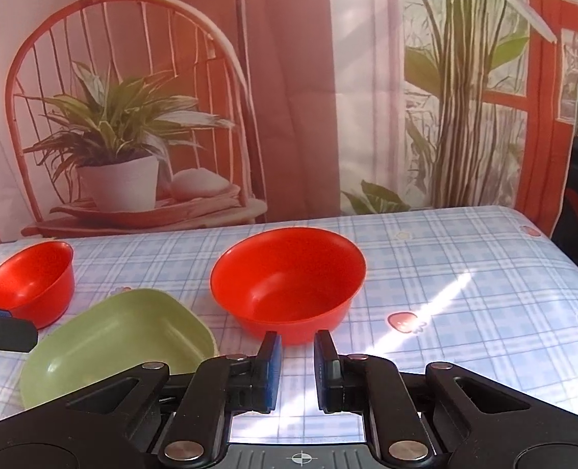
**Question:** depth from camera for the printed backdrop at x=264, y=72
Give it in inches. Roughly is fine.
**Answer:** 18 inches

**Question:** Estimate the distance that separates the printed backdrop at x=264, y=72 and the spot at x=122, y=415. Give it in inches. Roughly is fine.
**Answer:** 18 inches

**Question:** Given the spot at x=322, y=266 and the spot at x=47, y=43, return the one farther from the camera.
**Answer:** The spot at x=47, y=43

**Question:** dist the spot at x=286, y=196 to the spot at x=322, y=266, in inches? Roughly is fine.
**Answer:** 11 inches

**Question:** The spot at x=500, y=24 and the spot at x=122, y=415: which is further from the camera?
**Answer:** The spot at x=500, y=24

